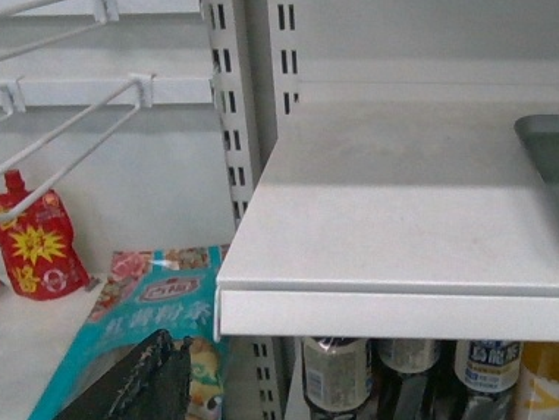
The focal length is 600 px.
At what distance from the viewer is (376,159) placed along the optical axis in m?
0.53

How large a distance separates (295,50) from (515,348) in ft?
1.27

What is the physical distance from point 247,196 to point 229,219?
0.134ft

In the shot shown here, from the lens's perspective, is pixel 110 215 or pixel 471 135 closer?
pixel 471 135

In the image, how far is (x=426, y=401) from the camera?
1.917 feet

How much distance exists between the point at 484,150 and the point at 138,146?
0.42 meters

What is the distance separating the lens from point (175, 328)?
0.65m

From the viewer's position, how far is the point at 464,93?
63.7cm

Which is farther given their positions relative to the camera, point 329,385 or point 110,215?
point 110,215

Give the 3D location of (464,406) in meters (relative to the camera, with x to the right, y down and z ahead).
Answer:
(0.177, 0.190, 0.552)

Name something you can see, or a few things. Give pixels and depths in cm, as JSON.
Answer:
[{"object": "shelf", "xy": [383, 225], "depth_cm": 42.9}]

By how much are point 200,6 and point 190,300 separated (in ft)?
1.05

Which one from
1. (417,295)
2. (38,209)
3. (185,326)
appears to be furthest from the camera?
(38,209)

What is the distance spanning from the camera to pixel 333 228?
431 millimetres

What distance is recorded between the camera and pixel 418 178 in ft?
1.61

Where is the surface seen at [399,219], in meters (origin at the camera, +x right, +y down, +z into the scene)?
(0.089, 0.006, 0.433)

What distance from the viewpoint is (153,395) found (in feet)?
0.29

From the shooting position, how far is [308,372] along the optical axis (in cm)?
52.8
